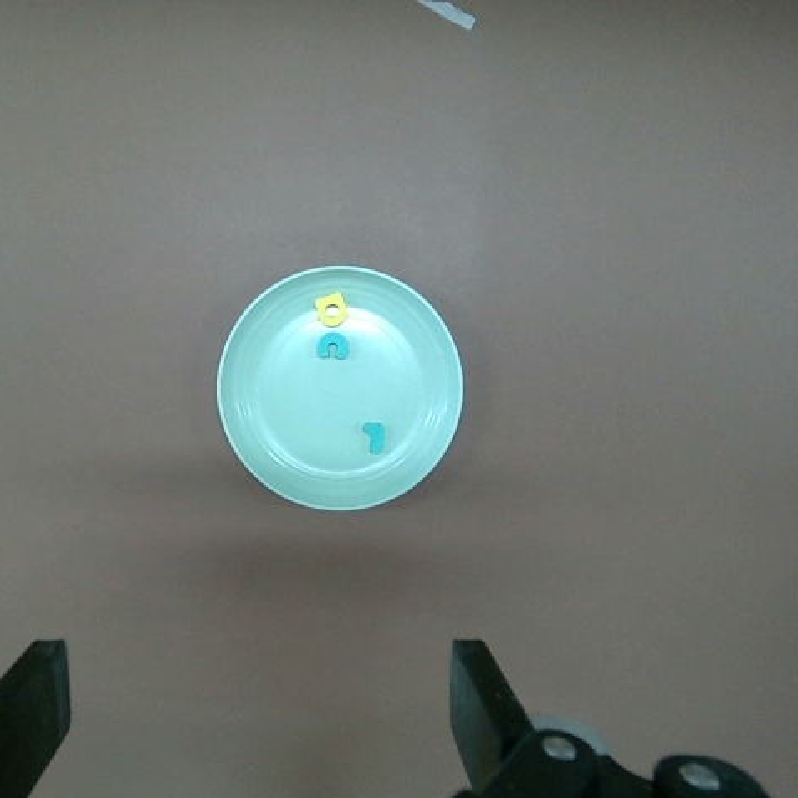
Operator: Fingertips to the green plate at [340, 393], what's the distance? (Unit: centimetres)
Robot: My estimate: 38.8 centimetres.
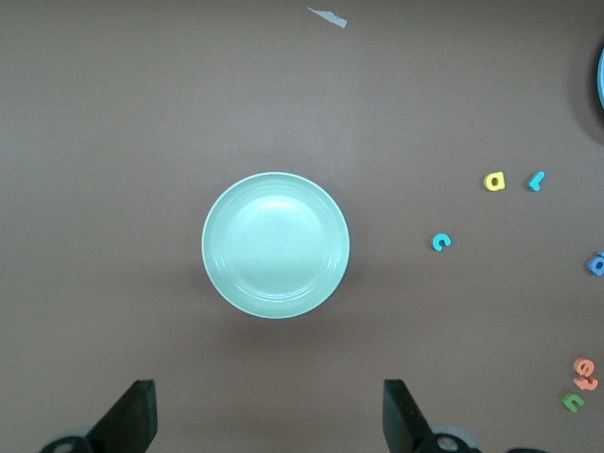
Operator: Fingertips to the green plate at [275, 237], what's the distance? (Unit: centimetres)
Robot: My estimate: 37.7 centimetres.
